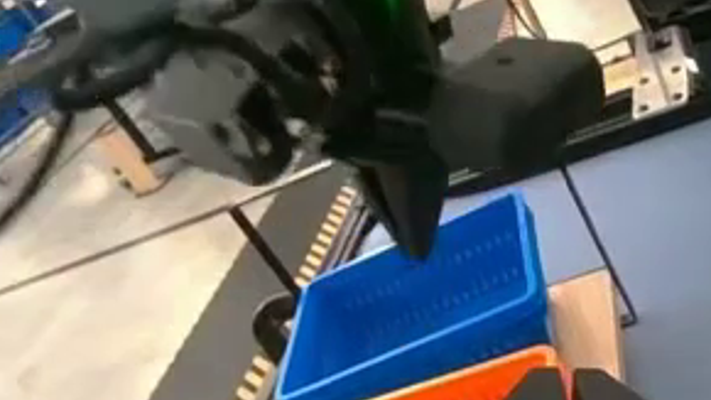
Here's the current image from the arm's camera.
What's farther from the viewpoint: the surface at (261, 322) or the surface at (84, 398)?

the surface at (84, 398)

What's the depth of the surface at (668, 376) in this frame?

43 cm

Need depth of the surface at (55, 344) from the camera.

360 cm

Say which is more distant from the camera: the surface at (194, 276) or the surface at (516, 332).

the surface at (194, 276)

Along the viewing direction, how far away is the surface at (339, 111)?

29 cm

